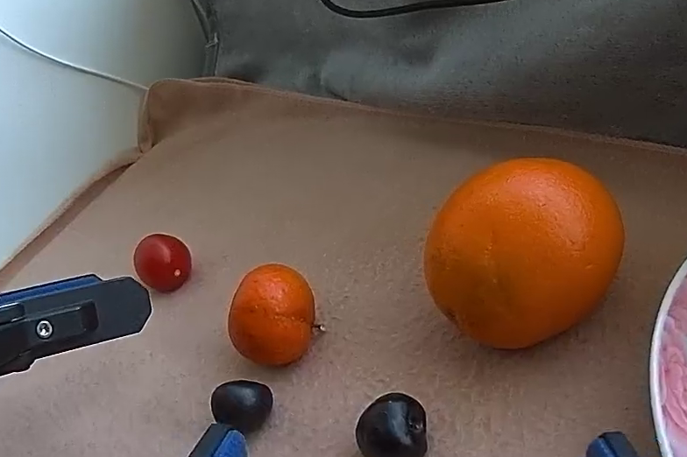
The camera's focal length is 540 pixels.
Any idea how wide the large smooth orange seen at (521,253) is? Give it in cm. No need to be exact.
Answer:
Approximately 7 cm
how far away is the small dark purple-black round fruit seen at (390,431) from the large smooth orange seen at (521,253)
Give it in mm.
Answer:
Approximately 69 mm
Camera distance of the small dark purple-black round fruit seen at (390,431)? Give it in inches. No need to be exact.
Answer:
Approximately 7 in
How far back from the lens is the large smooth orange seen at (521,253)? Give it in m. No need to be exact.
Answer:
Approximately 0.16 m
